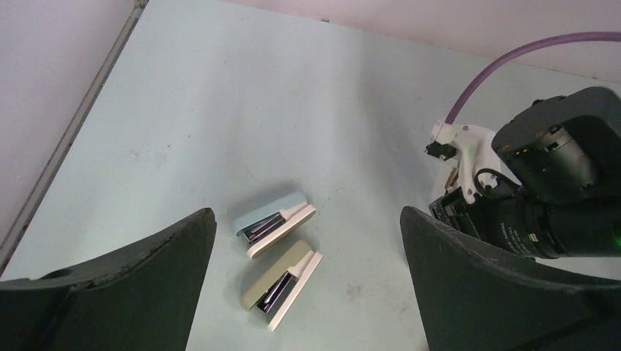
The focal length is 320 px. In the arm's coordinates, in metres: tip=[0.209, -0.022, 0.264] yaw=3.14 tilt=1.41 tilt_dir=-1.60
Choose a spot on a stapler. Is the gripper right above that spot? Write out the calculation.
Stapler: pixel (272, 294)
Where the gripper would land: (272, 297)
Error right in the picture ≈ 0.000 m
Error up in the picture ≈ 0.003 m
Picture right, in the arm's axes = (cos(yaw), sin(yaw)) = (cos(3.14), sin(3.14)) = (-1.000, 0.002)
Picture up, in the arm's axes = (-sin(yaw), cos(yaw)) = (-0.002, -1.000)
Move = error right · picture right + error up · picture up = 0.000 · (-1.000, 0.002) + 0.003 · (-0.002, -1.000) = (0.000, -0.003) m
Target = tip + move = (0.209, -0.022) + (0.000, -0.003) = (0.209, -0.025) m
Length of the move = √(0.000² + (-0.003)²) = 0.003 m
Lined up (within 0.02 m)? 0.003 < 0.02, so yes
